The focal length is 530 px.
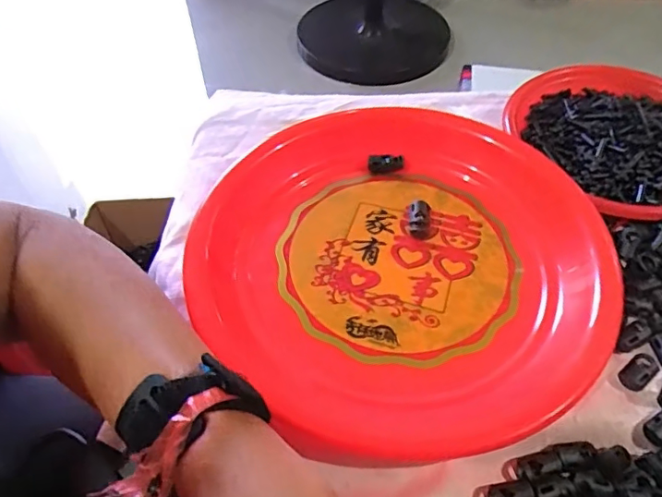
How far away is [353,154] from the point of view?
0.410 metres

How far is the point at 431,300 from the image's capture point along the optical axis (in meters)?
0.331

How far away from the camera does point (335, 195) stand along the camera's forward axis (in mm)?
388

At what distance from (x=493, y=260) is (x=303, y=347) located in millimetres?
140

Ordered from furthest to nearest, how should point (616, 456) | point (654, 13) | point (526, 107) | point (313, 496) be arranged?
point (654, 13) > point (526, 107) > point (616, 456) > point (313, 496)

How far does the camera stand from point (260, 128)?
43.7cm

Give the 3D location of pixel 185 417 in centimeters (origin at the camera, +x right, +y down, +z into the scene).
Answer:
(-5.5, 6.4, 20.1)

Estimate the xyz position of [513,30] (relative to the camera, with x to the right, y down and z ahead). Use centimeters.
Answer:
(55.0, -65.8, 159.3)

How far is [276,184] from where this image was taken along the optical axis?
38.4 cm

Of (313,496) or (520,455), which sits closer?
(313,496)

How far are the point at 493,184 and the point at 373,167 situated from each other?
0.289 feet

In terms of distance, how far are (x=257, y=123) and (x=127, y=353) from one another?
10.04 inches

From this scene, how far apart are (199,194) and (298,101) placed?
0.130 m

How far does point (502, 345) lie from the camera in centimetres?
31.3

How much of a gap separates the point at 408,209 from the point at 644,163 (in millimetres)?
172

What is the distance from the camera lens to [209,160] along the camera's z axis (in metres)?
0.413

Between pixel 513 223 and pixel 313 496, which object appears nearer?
pixel 313 496

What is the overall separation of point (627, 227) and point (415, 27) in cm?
115.2

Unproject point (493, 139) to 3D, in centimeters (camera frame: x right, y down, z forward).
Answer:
(12.0, -8.0, 39.0)

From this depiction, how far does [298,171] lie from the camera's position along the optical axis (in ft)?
1.293

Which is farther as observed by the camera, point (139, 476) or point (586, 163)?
point (586, 163)

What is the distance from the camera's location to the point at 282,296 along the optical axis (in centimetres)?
33.4

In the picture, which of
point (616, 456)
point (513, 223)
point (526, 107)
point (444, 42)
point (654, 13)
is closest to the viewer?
point (616, 456)
